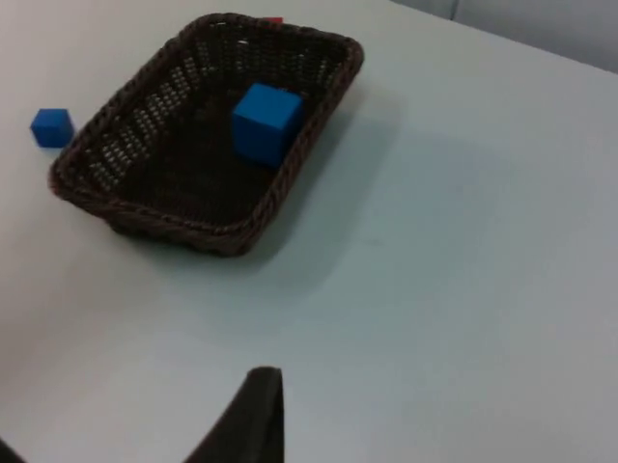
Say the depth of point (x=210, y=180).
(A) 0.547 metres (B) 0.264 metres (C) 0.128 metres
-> (A)
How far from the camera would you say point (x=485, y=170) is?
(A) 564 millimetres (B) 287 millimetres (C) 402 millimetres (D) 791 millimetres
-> (A)
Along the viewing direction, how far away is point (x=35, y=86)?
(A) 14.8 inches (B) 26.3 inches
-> (B)
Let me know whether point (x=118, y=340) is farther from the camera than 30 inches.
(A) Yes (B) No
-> (B)
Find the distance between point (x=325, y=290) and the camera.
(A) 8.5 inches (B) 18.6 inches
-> (B)
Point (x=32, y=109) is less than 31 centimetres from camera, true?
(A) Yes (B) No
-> (B)
